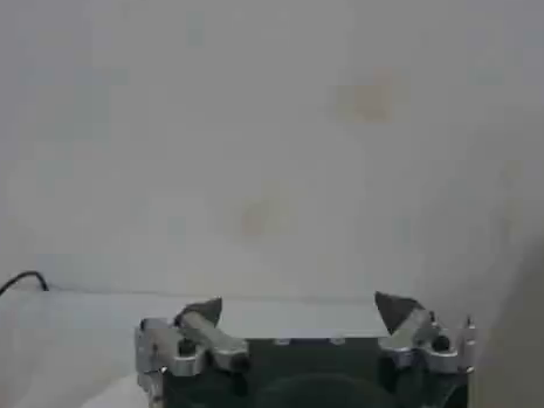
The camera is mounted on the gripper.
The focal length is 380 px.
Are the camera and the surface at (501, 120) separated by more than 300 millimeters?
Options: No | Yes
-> Yes
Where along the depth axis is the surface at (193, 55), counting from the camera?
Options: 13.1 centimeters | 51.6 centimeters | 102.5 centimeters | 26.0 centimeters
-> 51.6 centimeters
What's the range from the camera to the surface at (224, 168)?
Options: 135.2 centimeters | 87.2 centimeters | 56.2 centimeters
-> 56.2 centimeters
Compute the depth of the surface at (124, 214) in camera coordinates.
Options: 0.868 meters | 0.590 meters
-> 0.590 meters
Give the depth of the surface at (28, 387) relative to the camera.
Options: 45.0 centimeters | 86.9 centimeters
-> 45.0 centimeters
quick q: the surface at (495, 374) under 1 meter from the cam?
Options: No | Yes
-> Yes
